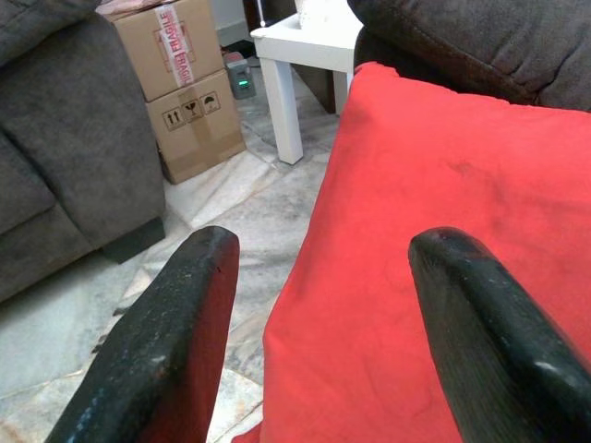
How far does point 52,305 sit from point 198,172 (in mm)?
438

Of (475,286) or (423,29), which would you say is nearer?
(475,286)

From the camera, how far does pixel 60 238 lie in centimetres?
66.6

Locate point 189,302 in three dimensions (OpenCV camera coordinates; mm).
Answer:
(-19, 14, 65)

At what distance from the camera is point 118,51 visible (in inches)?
23.08

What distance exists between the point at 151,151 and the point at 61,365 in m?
0.406

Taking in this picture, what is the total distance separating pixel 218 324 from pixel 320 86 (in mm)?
1139

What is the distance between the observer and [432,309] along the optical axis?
91 millimetres

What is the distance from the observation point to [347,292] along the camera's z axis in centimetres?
29.2

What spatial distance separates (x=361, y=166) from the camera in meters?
0.292

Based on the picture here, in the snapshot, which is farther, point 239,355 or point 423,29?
point 239,355

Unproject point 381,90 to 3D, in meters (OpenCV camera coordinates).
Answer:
(0.066, -0.103, 0.299)

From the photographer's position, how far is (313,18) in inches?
29.46

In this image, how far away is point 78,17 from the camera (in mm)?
514

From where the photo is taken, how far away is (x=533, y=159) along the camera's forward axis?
0.717 ft

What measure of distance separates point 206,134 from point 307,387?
0.752 meters

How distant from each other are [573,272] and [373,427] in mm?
174

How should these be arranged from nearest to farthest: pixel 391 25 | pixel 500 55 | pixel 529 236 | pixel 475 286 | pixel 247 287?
1. pixel 475 286
2. pixel 529 236
3. pixel 500 55
4. pixel 391 25
5. pixel 247 287

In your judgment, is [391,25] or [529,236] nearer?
[529,236]

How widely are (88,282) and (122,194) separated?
0.220 metres

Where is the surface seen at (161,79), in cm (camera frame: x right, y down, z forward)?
(-30.1, -30.7, 81.8)

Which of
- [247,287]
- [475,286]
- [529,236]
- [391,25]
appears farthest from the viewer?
[247,287]

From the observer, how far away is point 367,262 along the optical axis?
11.09 inches
